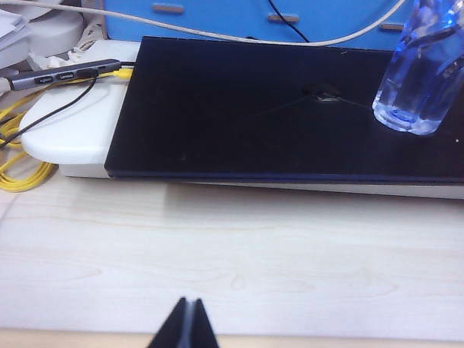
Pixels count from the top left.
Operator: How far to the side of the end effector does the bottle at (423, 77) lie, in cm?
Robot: 15.8 cm to the right, more or less.
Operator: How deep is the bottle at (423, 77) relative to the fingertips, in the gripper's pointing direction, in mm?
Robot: Something like 201 mm.
